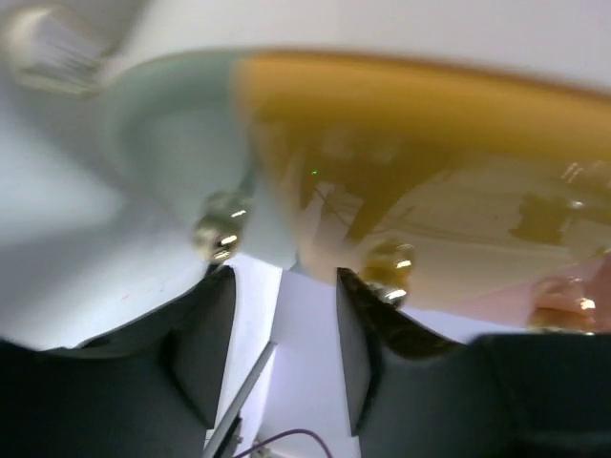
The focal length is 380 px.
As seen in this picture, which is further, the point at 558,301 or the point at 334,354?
the point at 334,354

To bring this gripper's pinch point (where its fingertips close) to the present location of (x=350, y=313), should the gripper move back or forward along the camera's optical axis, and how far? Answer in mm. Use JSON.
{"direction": "back", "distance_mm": 44}

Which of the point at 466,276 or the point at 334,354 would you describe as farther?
the point at 334,354

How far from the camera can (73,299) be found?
0.566 feet

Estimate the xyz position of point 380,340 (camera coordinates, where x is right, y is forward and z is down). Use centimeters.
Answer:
(1.7, 7.6, 2.2)

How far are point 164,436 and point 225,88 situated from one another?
3.10 inches

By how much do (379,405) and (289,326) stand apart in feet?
2.25

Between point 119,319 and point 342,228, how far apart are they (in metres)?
0.15

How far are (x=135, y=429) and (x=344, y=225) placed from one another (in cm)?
8.6

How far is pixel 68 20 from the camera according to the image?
5.17 inches

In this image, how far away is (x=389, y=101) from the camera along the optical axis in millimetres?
80

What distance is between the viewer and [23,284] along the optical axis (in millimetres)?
143

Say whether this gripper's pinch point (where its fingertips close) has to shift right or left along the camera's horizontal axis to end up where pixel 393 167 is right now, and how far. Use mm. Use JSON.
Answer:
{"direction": "right", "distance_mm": 30}

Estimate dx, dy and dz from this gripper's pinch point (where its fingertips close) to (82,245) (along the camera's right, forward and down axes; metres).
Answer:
(-0.093, 0.019, -0.011)

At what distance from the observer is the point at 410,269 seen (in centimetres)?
14.8

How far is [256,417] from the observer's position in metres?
0.76

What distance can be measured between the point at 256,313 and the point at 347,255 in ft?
1.31

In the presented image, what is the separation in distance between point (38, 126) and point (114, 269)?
86 millimetres

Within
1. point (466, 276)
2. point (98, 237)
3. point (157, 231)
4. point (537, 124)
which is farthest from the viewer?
point (157, 231)

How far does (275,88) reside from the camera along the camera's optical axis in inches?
3.31

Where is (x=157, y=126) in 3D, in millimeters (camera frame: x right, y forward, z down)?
(-41, 110, -31)

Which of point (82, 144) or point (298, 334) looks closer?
point (82, 144)

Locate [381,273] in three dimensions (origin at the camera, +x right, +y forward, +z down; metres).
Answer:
(0.033, 0.150, 0.016)

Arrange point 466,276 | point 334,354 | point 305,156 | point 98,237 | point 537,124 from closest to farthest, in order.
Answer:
1. point 537,124
2. point 305,156
3. point 466,276
4. point 98,237
5. point 334,354

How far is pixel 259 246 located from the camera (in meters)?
0.17

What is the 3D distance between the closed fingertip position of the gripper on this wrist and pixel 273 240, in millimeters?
17

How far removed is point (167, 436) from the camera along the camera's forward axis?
78mm
